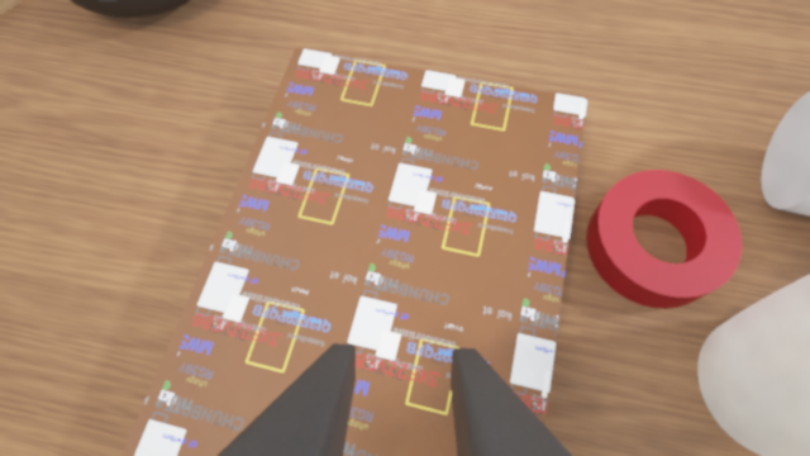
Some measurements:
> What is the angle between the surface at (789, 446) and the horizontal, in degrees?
87°
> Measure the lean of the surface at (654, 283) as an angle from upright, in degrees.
89°
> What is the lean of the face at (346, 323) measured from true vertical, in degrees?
90°
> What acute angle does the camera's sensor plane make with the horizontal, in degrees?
24°
